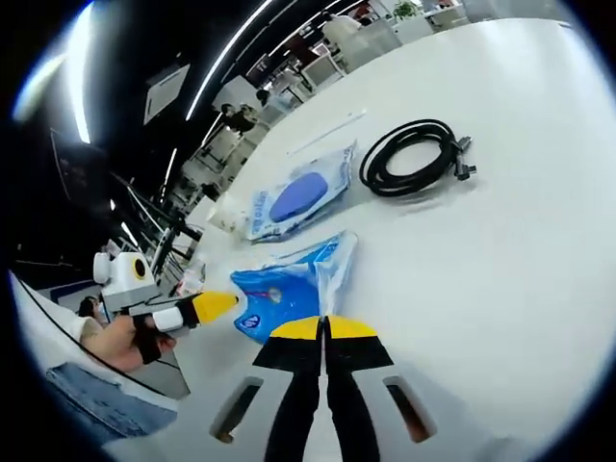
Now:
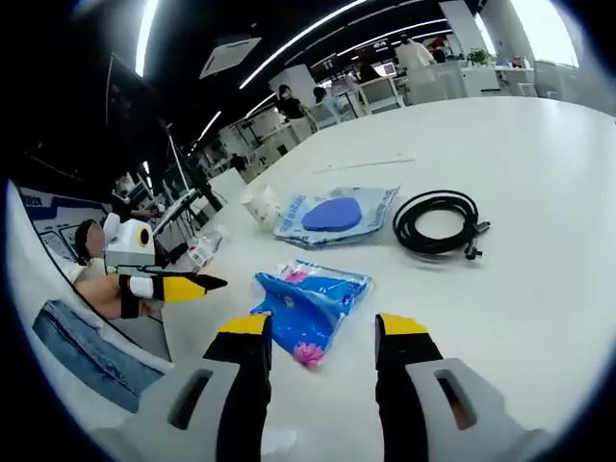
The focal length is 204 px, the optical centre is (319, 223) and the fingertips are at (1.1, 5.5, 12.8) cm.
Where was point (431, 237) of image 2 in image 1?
[408, 173]
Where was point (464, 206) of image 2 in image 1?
[435, 131]
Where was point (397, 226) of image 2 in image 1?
[366, 178]
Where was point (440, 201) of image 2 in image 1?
[407, 136]
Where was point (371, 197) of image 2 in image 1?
[331, 163]
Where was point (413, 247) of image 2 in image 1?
[392, 193]
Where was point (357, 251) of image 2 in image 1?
[332, 221]
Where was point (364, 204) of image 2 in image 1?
[326, 172]
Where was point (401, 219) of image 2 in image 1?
[370, 170]
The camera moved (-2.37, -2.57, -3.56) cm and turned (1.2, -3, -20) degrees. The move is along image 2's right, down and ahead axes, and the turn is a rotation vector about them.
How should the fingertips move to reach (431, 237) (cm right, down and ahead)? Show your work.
In image 1: (408, 173)
Lens distortion: too large to triangulate
Depth by eye ≈ 21.3 cm
Right of the camera ≈ 13.1 cm
Down from the camera ≈ 1.5 cm
From the fingertips = (right, down, depth) - fingertips = (13.1, 1.5, 21.3) - (1.1, 5.5, 12.8) = (12.0, -4.0, 8.5) cm
Between the fingers? no
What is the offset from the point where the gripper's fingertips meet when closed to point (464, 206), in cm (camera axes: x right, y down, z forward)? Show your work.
In image 1: (435, 131)
Lens distortion: too large to triangulate
Depth by eye ≈ 20.3 cm
Right of the camera ≈ 17.7 cm
Down from the camera ≈ -2.1 cm
From the fingertips = (right, down, depth) - fingertips = (17.7, -2.1, 20.3) - (1.1, 5.5, 12.8) = (16.6, -7.6, 7.5) cm
Between the fingers? no
